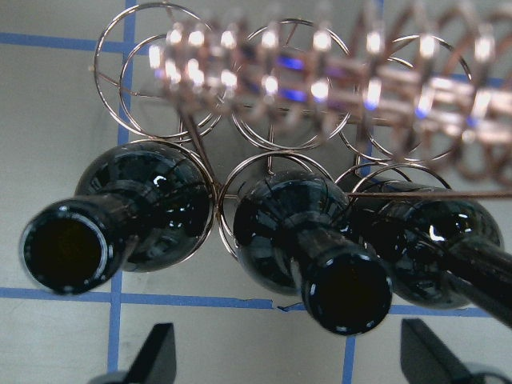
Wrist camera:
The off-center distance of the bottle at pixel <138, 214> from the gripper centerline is six centimetres to the left.
